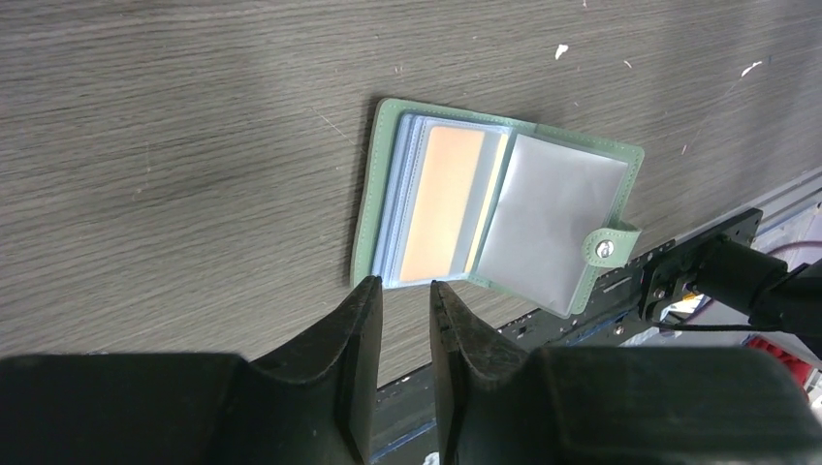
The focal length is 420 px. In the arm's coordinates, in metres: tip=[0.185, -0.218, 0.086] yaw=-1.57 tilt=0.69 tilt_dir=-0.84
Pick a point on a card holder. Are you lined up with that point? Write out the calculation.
Card holder: pixel (494, 196)
Going straight down, the gripper lands at: (327, 217)
Error right in the picture ~ 0.096 m
Error up in the picture ~ -0.002 m
Picture right, in the arm's axes = (cos(yaw), sin(yaw)) = (cos(-1.57), sin(-1.57)) = (0.001, -1.000)
Picture up, in the arm's axes = (-sin(yaw), cos(yaw)) = (1.000, 0.001)
Move = error right * picture right + error up * picture up = 0.096 * (0.001, -1.000) + (-0.002) * (1.000, 0.001) = (-0.002, -0.096) m
New position = tip + move = (0.185, -0.218) + (-0.002, -0.096) = (0.183, -0.314) m
Length of the move = sqrt((-0.002)**2 + (-0.096)**2) = 0.096 m
Lined up (within 0.02 m)? 0.096 >= 0.02, so no
